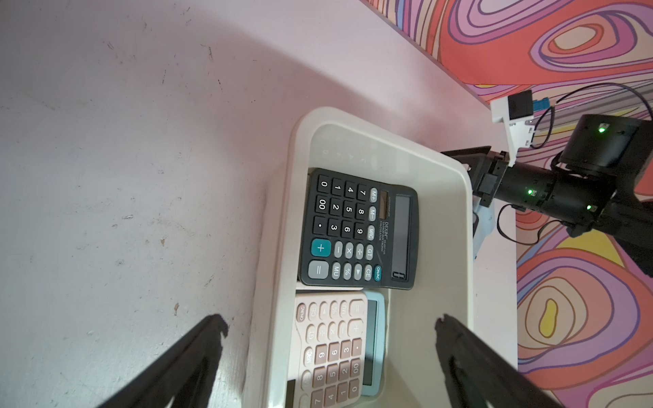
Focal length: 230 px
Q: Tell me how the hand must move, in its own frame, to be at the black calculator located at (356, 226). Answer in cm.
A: Move 3.3 centimetres to the right, 5.6 centimetres down and 16.0 centimetres forward.
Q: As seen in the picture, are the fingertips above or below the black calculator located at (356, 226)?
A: In the picture, the fingertips are below the black calculator located at (356, 226).
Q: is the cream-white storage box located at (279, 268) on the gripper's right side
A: no
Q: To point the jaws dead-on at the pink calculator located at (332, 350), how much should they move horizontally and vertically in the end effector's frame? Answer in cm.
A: To center the pink calculator located at (332, 350) on the tool axis, the gripper moves 0.5 centimetres to the right and 17.1 centimetres down.
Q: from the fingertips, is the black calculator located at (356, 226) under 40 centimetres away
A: yes
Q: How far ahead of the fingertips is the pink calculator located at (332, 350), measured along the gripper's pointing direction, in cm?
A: It's 9.7 centimetres.
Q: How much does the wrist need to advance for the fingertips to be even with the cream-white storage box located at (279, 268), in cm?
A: 4.2 centimetres.
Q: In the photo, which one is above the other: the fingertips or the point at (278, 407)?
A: The fingertips appear above the point at (278, 407) in the photo.
